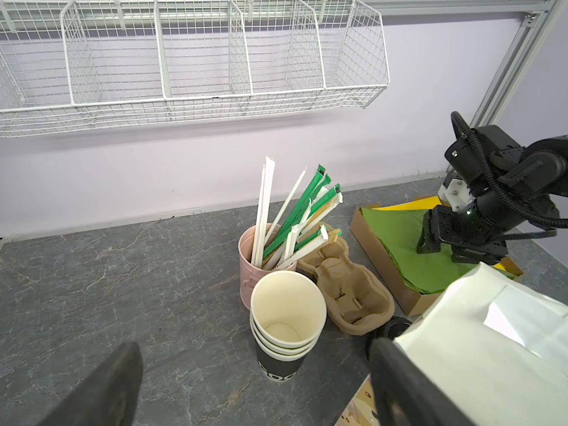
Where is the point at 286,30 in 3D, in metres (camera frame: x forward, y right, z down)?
(0.497, 0.003, -0.308)

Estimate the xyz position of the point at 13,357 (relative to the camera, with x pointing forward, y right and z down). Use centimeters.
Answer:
(38.4, -40.5, 20.2)

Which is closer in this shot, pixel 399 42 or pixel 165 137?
pixel 165 137

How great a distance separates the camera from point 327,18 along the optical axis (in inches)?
19.41

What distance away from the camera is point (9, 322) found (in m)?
0.42

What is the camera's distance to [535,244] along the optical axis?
678 millimetres

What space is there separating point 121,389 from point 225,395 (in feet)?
1.20

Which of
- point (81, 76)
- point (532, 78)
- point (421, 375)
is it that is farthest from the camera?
point (532, 78)

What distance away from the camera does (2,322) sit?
16.32 inches

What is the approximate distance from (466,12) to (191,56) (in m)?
0.53

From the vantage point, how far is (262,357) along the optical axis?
1.214ft

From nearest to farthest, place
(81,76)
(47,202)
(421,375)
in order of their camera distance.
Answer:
1. (421,375)
2. (81,76)
3. (47,202)

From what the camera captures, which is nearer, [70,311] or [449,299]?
[449,299]

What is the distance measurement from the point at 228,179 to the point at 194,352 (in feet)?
1.17

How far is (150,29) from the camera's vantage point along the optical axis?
16.62 inches

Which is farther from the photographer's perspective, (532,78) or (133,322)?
(532,78)

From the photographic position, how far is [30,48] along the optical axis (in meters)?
0.37

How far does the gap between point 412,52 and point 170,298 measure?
66.9 cm

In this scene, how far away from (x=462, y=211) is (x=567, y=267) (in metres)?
0.38

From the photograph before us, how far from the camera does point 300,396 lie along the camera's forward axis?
0.41 metres

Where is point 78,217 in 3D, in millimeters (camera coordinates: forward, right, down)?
(576, -456, 9)

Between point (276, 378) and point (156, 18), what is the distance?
1.579 feet

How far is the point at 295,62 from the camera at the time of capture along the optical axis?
21.18 inches
